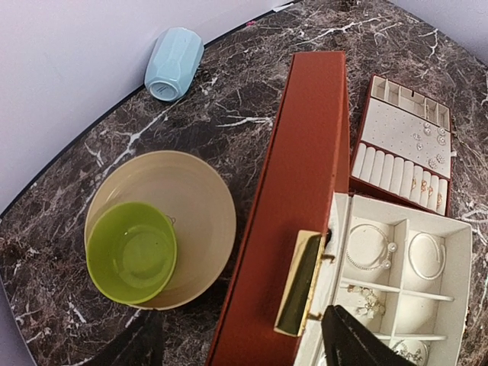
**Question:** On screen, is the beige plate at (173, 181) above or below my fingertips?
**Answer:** Above

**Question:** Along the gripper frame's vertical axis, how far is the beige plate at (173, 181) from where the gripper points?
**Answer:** Down by 44 mm

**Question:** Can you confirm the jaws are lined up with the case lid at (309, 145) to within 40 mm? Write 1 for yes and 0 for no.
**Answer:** 0

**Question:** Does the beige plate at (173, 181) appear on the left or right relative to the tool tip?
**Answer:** Left

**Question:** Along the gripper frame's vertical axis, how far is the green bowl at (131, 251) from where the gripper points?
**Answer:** Down by 106 mm

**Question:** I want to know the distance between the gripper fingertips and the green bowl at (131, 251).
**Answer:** Around 240 mm

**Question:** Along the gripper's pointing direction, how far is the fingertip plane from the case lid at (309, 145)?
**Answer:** Around 34 mm

